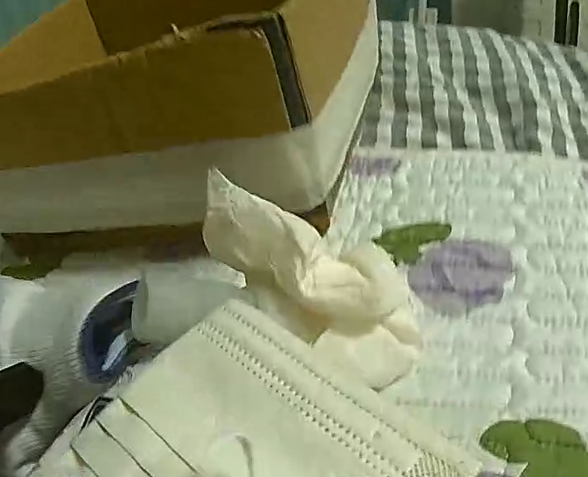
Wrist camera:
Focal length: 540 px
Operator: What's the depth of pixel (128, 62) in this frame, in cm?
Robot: 19.7 cm
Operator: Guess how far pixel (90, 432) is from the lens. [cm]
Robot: 12.5 cm
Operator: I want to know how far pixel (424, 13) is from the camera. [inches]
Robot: 73.8 in
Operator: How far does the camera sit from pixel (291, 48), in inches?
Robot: 7.6 in
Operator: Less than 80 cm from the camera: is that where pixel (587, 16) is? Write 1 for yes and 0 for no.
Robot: 0
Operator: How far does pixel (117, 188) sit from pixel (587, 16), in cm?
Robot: 163.5 cm
